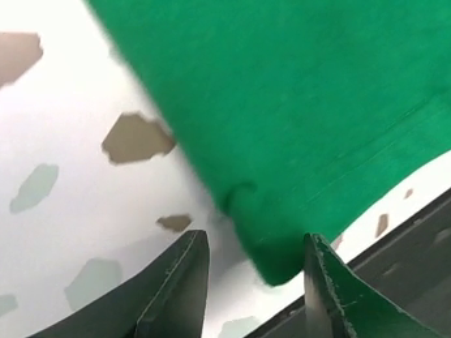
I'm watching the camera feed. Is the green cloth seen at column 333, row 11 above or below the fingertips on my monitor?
In the image, the green cloth seen at column 333, row 11 is above the fingertips.
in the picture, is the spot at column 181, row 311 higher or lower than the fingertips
In the picture, the spot at column 181, row 311 appears lower than the fingertips.
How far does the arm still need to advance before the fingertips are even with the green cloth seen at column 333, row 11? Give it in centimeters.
5.1 centimeters.
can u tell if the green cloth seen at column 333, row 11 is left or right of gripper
Right, I think.
